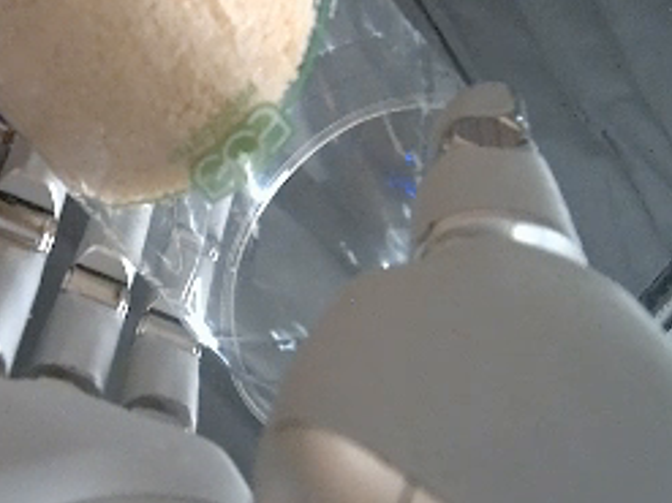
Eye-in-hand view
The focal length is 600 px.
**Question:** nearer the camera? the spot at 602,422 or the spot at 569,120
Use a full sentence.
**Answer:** Comparing how far the spot at 602,422 and the spot at 569,120 are from the camera, the nearer is the spot at 602,422.

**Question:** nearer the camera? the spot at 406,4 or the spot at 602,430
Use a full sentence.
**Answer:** Comparing how far the spot at 406,4 and the spot at 602,430 are from the camera, the nearer is the spot at 602,430.

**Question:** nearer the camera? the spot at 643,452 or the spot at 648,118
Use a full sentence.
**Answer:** Comparing how far the spot at 643,452 and the spot at 648,118 are from the camera, the nearer is the spot at 643,452.

